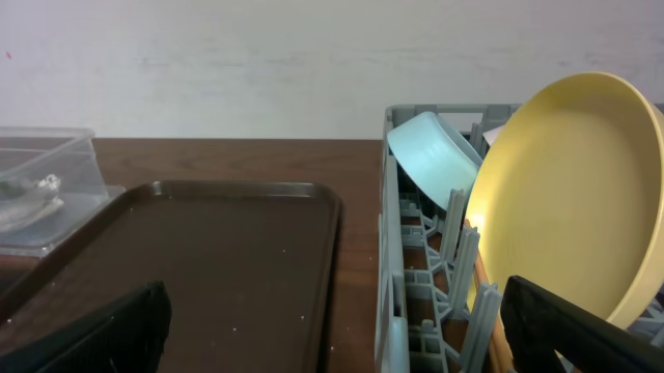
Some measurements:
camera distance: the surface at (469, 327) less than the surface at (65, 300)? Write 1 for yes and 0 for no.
1

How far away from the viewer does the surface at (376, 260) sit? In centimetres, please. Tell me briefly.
From the viewpoint of this photo, the surface at (376, 260) is 34.4 centimeters away.

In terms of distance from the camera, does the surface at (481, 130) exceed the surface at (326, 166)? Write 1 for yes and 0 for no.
0

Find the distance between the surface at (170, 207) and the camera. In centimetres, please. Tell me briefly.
The camera sees the surface at (170, 207) at a depth of 44.3 centimeters.

